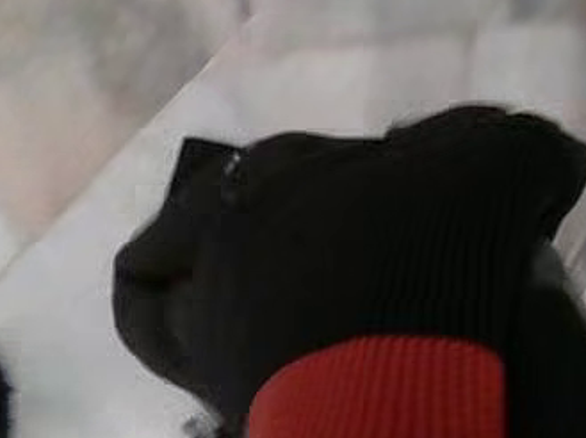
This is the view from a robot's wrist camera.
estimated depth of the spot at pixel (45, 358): 66 cm
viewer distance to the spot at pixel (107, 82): 69 cm
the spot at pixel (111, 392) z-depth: 66 cm
